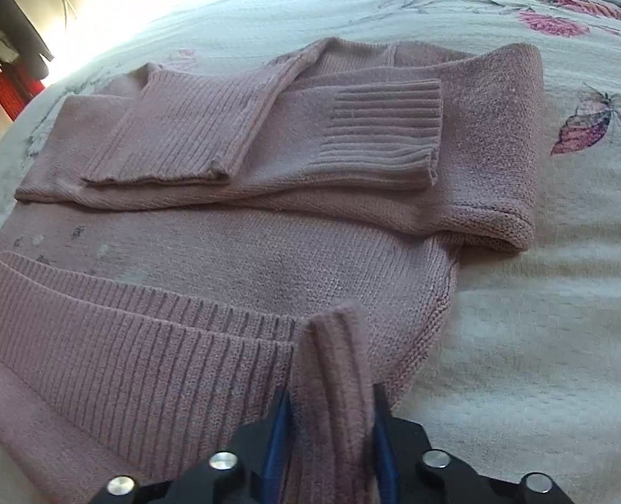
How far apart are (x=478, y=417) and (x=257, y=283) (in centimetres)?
12.7

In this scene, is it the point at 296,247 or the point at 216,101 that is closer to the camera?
the point at 296,247

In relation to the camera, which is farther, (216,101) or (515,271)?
(216,101)

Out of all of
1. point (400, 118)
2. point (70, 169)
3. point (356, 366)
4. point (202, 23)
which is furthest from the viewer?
point (202, 23)

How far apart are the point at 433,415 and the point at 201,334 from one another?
0.366ft

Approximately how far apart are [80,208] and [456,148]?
0.314 meters

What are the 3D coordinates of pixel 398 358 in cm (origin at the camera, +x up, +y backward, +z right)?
(-4.3, -13.3, 3.6)

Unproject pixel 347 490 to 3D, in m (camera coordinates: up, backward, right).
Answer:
(-0.076, -0.092, 0.011)

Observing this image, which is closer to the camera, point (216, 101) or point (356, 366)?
point (356, 366)

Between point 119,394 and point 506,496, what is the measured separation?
6.82 inches

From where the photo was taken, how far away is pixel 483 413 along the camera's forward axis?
0.374ft

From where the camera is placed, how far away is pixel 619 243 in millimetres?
130

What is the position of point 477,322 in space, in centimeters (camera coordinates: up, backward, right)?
(-2.9, -13.7, 7.3)

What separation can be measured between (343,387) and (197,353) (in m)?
0.081

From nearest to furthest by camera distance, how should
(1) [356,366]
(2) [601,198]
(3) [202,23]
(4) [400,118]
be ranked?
(1) [356,366]
(2) [601,198]
(4) [400,118]
(3) [202,23]

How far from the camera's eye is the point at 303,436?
0.105 metres

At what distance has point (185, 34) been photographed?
442 mm

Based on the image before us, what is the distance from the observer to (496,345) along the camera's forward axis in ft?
0.422

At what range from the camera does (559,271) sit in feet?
0.453

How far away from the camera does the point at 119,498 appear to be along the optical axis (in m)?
0.056

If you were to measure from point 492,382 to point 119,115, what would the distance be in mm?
394

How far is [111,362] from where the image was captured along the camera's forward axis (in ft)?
0.524

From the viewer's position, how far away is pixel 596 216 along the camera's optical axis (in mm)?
142
